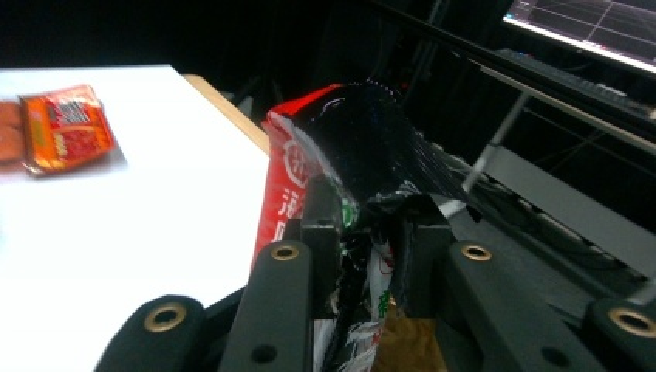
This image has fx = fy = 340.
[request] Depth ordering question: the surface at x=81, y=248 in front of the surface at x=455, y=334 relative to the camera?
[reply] No.
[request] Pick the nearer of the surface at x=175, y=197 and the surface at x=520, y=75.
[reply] It's the surface at x=175, y=197.
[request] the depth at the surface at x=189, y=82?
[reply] About 667mm from the camera.
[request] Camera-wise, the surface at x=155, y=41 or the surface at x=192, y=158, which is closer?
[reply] The surface at x=192, y=158, by the look of it.
